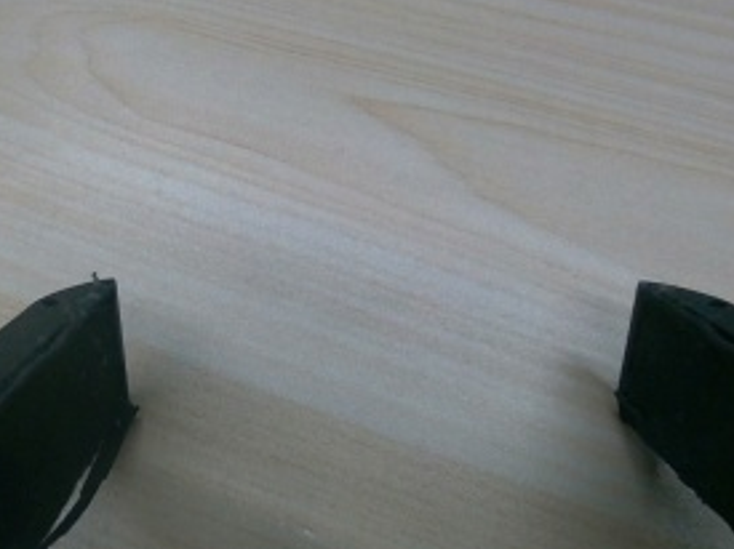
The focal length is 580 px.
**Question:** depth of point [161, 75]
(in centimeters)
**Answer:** 13.3 cm

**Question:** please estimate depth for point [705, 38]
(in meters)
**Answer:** 0.149 m

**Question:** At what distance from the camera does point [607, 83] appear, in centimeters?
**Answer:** 14.0 cm

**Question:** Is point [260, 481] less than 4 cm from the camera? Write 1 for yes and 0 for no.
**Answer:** 0

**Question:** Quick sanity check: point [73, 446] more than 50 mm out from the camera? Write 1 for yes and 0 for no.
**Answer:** 1

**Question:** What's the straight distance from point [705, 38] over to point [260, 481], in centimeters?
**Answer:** 14.8 cm

